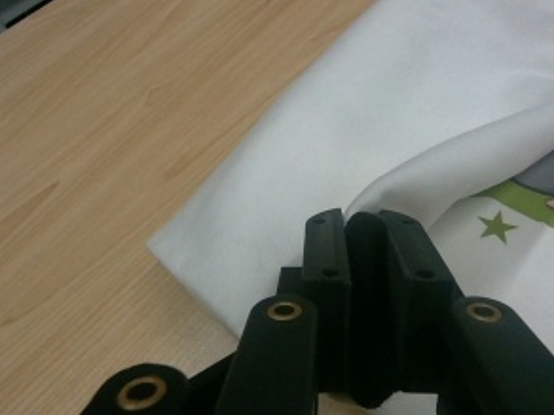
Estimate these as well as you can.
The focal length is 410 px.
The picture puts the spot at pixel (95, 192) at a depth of 21.4 cm.
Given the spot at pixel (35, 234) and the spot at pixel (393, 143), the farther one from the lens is the spot at pixel (35, 234).
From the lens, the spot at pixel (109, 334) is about 16.6 cm away.
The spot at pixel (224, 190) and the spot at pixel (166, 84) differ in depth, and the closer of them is the spot at pixel (224, 190).
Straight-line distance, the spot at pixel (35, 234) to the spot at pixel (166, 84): 10.9 cm.
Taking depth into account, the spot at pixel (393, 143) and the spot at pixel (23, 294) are 17.3 cm apart.
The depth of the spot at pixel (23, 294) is 19.0 cm.
